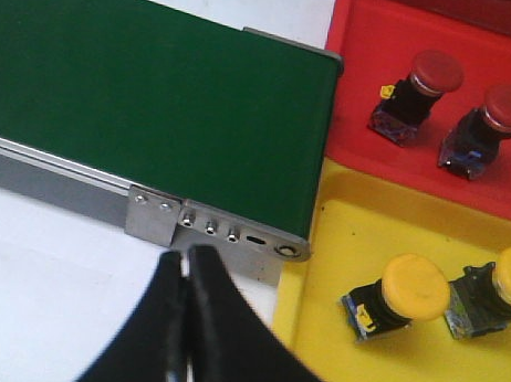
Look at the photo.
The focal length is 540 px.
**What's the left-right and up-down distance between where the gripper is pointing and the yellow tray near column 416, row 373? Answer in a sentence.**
In the wrist camera view, aligning the jaws with the yellow tray takes a move of 14.5 centimetres to the right and 19.2 centimetres down.

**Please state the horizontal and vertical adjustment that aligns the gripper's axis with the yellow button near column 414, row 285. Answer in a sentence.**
It's 12.4 centimetres to the right and 11.0 centimetres down in the gripper's frame.

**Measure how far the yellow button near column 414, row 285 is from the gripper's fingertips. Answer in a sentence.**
Distance from the claw tips to the yellow button near column 414, row 285 is estimated at 23.1 centimetres.

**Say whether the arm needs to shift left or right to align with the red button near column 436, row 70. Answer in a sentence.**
To grasp the red button near column 436, row 70, the jaws have to slide right.

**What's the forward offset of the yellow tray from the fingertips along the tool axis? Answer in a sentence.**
For the fingertips to be even with the yellow tray, the arm must advance 18.2 centimetres.

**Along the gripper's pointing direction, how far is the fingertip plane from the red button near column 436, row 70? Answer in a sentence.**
The red button near column 436, row 70 lies ahead of the gripper tips, along the gripper axis, by 29.1 centimetres.

